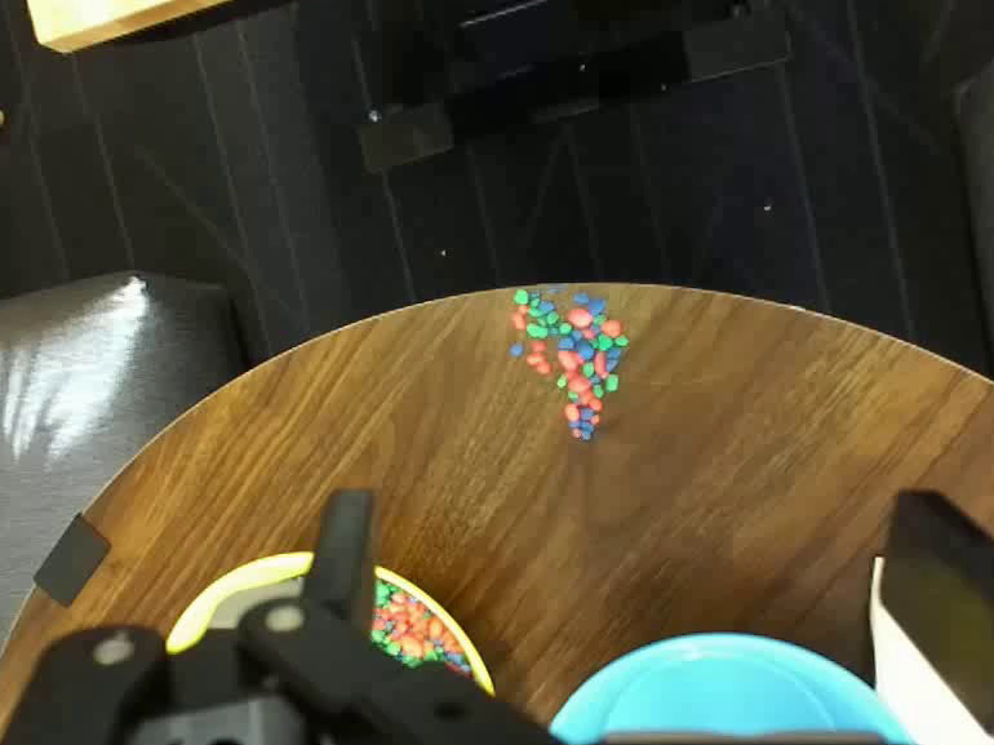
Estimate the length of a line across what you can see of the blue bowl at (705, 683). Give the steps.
Real size ≈ 12.1 cm
Edges: (577, 690), (872, 690)
Apparent size = 872 - 577 = 295 px
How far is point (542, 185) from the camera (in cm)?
146.1
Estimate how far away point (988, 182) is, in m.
1.14
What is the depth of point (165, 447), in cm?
52.1
